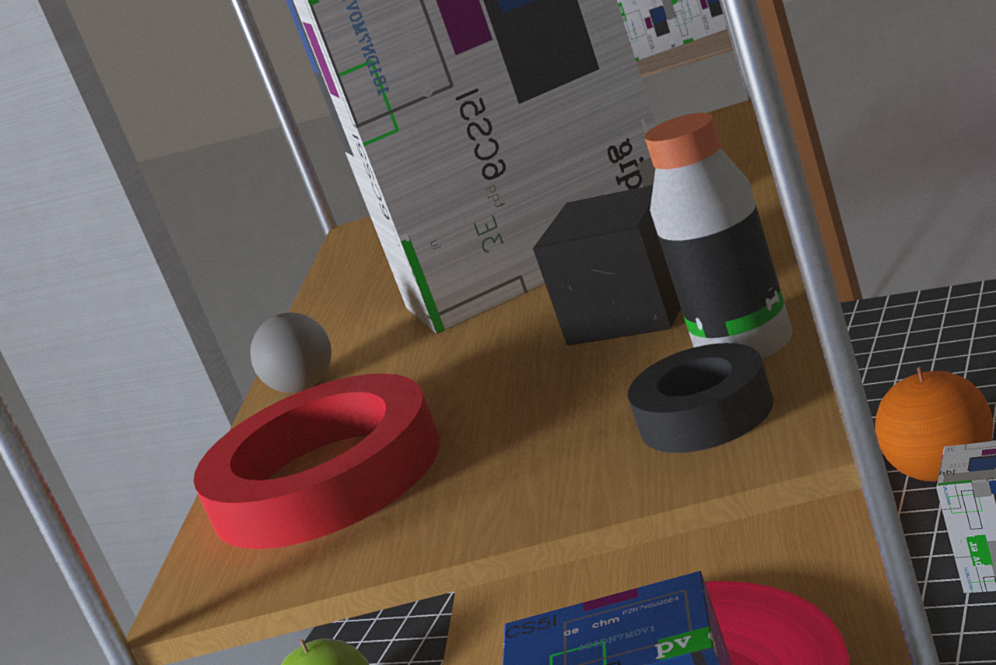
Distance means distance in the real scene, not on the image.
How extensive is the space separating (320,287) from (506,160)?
0.204 meters

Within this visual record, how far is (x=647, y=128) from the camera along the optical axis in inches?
33.11

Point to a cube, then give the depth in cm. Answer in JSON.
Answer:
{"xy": [607, 269], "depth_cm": 72.9}

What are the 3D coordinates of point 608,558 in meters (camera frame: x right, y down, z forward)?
(0.080, 0.164, 1.114)

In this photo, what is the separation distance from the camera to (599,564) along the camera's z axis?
1110mm

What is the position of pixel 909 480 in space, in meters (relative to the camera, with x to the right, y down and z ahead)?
(0.293, 0.105, 1.095)

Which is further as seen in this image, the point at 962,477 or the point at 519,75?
the point at 962,477

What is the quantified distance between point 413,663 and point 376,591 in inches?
19.99

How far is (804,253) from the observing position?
0.532 metres

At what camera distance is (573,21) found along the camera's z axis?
31.94 inches

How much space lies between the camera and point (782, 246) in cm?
78.0

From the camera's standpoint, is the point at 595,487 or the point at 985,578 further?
the point at 985,578

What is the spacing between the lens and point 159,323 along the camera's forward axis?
2.275m

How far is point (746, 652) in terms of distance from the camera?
0.952 m

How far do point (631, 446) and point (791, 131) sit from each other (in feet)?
0.568

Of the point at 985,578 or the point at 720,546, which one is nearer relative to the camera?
the point at 985,578

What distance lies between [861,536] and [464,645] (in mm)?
283

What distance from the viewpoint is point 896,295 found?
1.374m
